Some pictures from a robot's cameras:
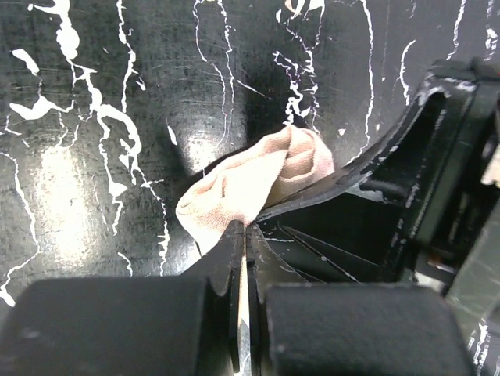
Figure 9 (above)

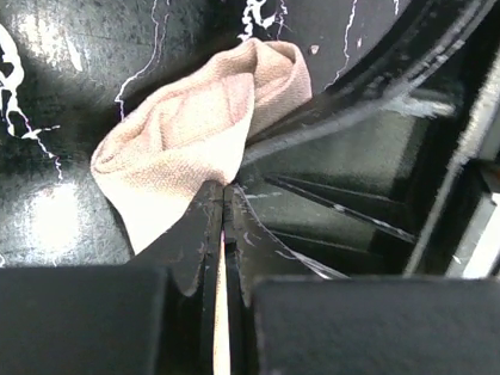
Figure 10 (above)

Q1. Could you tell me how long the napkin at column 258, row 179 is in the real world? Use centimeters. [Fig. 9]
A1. 8.6 cm

